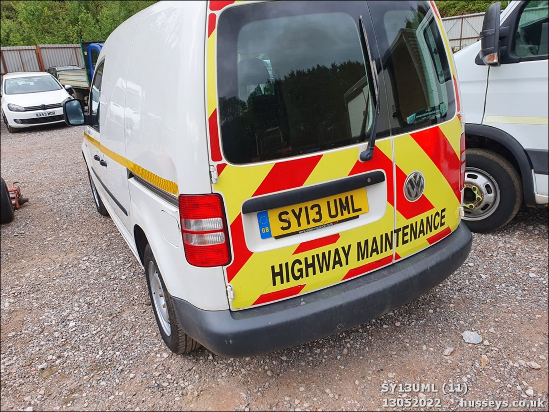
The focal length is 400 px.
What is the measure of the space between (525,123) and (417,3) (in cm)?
158

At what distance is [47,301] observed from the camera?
317 cm

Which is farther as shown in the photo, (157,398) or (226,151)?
(157,398)

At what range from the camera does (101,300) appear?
3.13m

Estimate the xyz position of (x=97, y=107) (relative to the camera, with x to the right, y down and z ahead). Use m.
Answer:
(-1.46, -0.81, 3.31)

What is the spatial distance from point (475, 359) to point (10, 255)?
4.18m

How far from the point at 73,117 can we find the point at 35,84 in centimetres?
993

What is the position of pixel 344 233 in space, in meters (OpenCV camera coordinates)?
(0.34, 0.13, 1.95)

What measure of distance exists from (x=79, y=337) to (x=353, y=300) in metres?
1.90

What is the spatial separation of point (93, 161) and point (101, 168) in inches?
21.4

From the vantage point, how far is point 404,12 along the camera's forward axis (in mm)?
2021

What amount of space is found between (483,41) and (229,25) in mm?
2323

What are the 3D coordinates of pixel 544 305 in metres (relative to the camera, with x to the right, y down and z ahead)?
(1.78, 0.65, 2.65)

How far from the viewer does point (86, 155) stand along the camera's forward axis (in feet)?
15.0

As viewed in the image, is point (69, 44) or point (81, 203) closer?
point (81, 203)

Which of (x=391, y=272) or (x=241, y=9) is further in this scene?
(x=391, y=272)

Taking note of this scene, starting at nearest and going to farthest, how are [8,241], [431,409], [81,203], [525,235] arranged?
[431,409] < [525,235] < [8,241] < [81,203]

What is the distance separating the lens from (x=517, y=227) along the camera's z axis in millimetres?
3719

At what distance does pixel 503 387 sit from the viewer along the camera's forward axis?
6.70 feet

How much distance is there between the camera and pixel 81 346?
8.57ft

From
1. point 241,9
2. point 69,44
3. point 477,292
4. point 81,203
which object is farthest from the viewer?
point 69,44

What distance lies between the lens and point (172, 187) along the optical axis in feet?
5.92

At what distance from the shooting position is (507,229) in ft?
12.1
